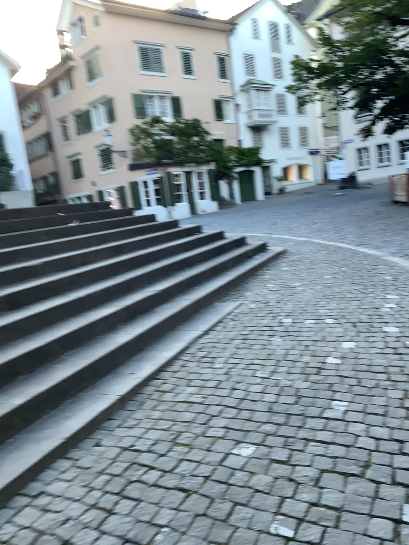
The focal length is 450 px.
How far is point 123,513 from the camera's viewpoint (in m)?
1.88

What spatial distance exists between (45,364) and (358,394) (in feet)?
6.70

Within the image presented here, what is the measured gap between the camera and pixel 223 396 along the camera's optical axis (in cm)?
283

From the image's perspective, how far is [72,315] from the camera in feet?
12.5

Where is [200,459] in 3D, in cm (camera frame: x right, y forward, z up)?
(-2, 218, -93)

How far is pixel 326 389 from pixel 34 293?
8.59 ft

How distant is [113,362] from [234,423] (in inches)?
47.9

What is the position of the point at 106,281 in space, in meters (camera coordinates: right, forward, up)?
(-1.00, 4.69, -0.15)

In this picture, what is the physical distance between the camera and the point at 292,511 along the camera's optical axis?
178 cm

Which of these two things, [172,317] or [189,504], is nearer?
[189,504]

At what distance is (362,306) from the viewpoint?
14.1 feet

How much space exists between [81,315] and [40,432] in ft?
4.76

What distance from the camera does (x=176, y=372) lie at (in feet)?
10.7

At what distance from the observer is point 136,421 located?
2.63 meters

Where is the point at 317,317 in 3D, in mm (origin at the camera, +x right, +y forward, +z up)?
(1043, 4156, -464)

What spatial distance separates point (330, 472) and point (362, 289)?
314 centimetres

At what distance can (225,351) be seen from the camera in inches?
141

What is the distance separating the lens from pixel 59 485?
82.5 inches

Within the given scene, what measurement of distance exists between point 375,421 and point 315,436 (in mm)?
342
